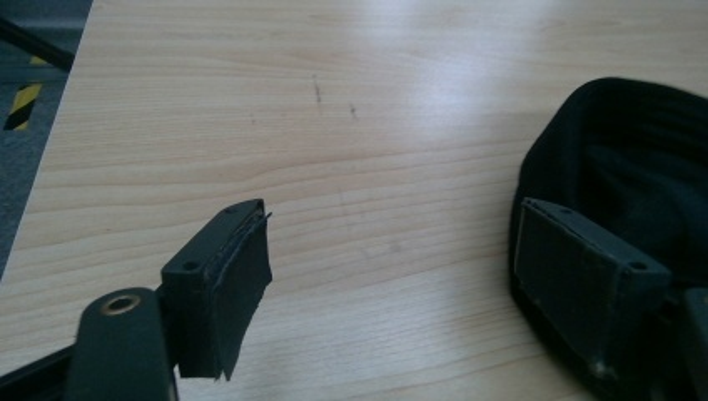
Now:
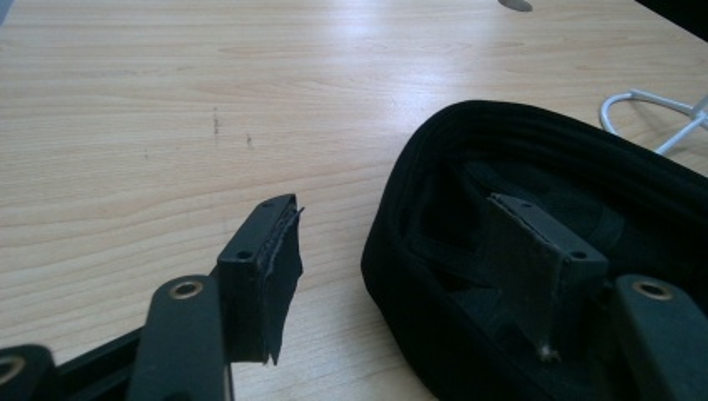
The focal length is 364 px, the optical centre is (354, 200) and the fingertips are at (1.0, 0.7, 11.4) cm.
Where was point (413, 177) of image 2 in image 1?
[563, 158]
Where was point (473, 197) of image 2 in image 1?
[610, 183]
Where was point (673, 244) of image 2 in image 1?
out of view
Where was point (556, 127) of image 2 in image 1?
[696, 112]
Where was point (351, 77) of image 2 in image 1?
[445, 51]
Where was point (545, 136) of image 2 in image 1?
[679, 120]
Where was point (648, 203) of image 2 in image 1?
out of view
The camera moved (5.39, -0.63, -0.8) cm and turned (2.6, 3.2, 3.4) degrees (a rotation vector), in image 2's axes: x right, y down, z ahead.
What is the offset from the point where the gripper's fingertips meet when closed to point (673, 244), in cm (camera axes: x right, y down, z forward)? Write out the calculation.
In image 1: out of view, so can't triangulate
Depth by eye ≈ 21.3 cm
Right of the camera ≈ 18.9 cm
Down from the camera ≈ 2.6 cm
Offset = (right, down, depth) - fingertips = (18.9, 2.6, 21.3) - (1.0, 0.7, 11.4) = (17.9, 1.9, 9.9) cm
Between the fingers? no
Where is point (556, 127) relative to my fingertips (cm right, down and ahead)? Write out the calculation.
In image 1: (696, 112)
Lens distortion: small
Without the rotation = (696, 112) rotated by (-2.6, -3.2, -3.4) degrees = (651, 115)
Disparity in x = 651 - 556 = 95 px
Pixels from centre = 651 - 354 = 297 px
Depth = (focal length × move right - pixels from centre × move ahead) / disparity = (364 × 5.39 - 297 × (-0.8)) / 95 = (1961.96 - (-237.6)) / 95 = 2199.56 / 95 = 23.2 cm
Right of the camera = (x - centre x) × depth / focal length = (556 - 354) × 23.2 / 364 = 12.9 cm
Down from the camera = (y - centre y) × depth / focal length = (127 - 200) × 23.2 / 364 = -4.7 cm
Offset = (right, down, depth) - fingertips = (12.9, -4.7, 23.2) - (1.0, 0.7, 11.4) = (11.9, -5.4, 11.8) cm
Between the fingers? no
